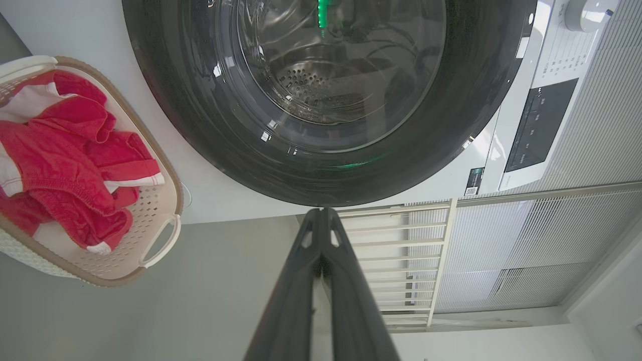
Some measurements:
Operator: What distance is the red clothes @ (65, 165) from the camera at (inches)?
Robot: 12.1 in
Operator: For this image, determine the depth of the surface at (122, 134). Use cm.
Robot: 39.9 cm
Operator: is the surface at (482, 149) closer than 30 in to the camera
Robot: yes
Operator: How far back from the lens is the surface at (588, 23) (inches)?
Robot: 11.2 in
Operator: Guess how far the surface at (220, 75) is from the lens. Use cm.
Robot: 35.5 cm
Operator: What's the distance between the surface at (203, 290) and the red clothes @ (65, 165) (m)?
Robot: 0.529 m
